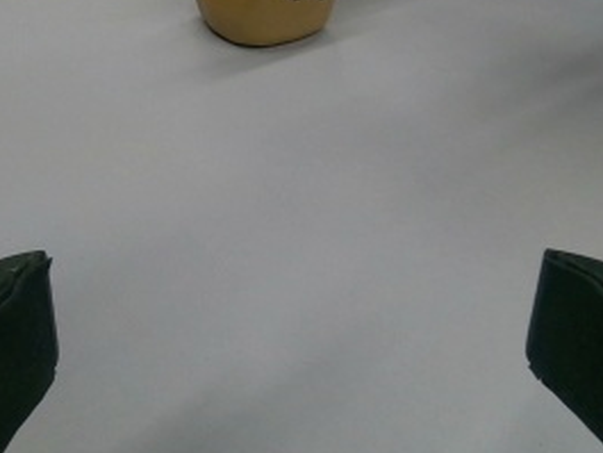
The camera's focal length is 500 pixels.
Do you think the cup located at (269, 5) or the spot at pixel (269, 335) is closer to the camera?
the spot at pixel (269, 335)
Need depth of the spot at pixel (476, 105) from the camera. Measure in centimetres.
around 28.3 cm
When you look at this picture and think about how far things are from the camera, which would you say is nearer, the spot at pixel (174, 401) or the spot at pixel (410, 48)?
the spot at pixel (174, 401)
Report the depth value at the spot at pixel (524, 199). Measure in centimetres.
around 23.0 cm
